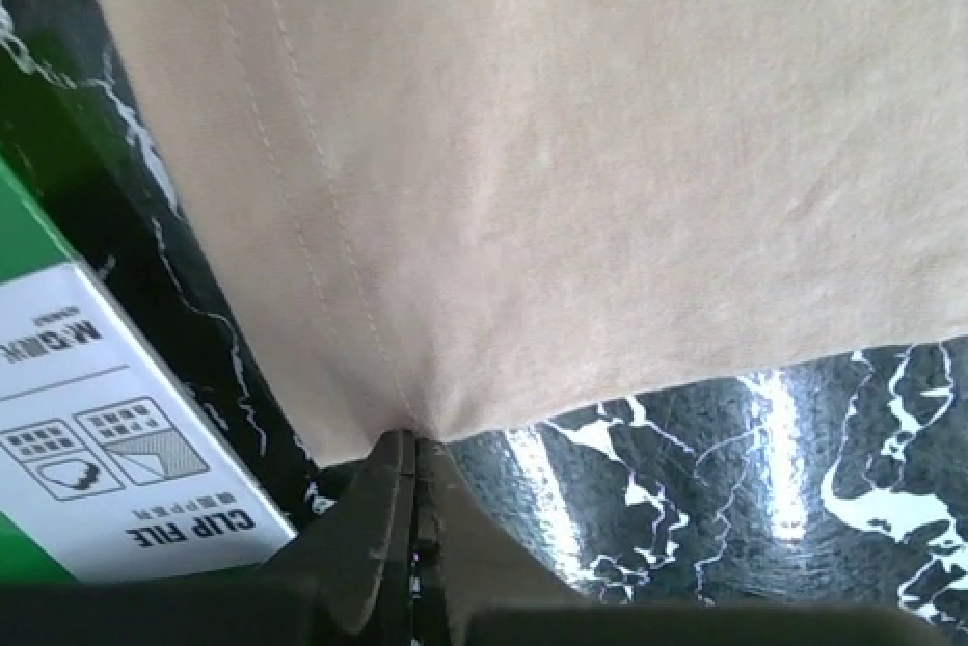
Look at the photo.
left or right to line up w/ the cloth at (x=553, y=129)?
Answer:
right
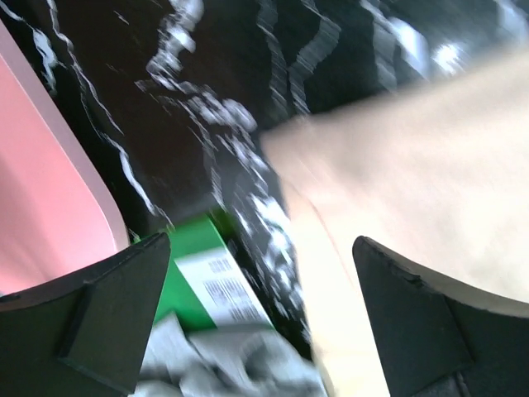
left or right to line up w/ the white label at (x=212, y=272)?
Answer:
left
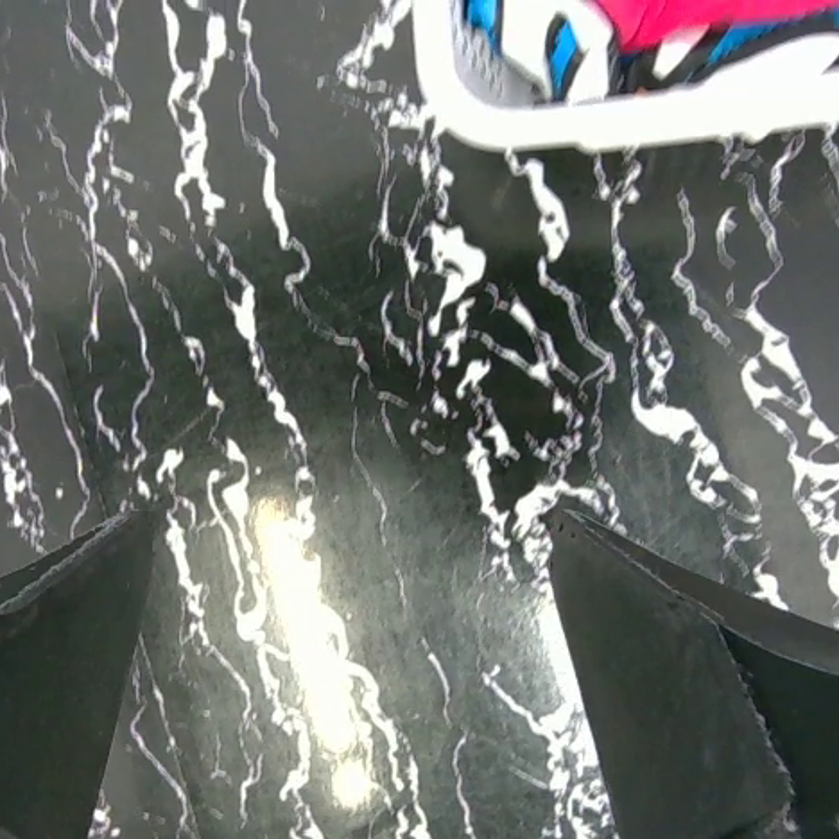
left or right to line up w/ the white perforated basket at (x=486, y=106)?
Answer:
right
